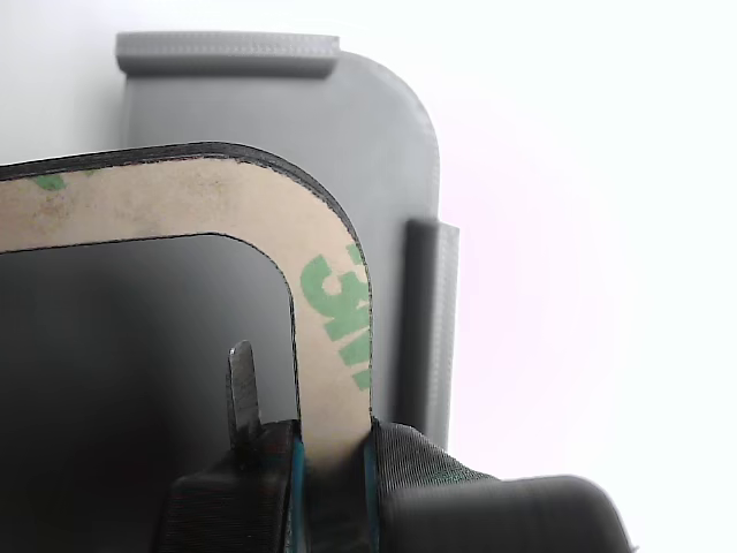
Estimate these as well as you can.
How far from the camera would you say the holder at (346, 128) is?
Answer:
Approximately 0.206 meters
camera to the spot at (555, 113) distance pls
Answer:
Approximately 0.273 meters
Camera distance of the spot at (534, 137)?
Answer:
Approximately 0.273 meters
